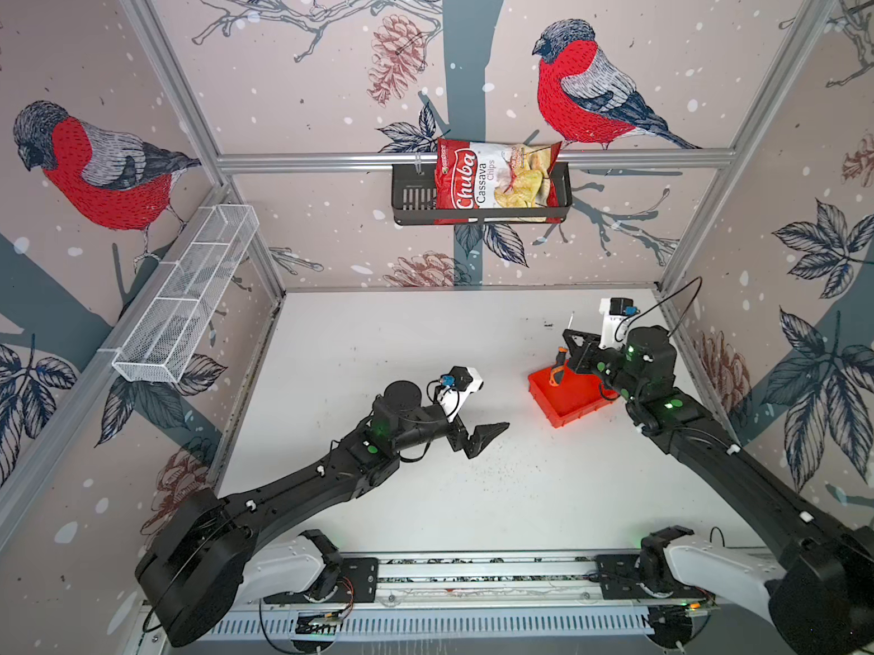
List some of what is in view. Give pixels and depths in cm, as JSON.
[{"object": "red cassava chips bag", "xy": [491, 179], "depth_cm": 89.0}]
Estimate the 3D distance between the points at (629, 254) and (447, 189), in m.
0.613
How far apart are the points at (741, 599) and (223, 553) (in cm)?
61.9
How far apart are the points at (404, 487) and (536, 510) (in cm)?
28.0
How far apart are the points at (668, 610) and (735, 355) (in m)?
0.578
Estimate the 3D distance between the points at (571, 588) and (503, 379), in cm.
43.6
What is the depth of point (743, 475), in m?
0.484
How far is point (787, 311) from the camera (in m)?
0.815
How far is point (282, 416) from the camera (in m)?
0.973
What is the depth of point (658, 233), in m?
1.134
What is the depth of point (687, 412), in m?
0.575
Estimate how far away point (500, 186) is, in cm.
89.5
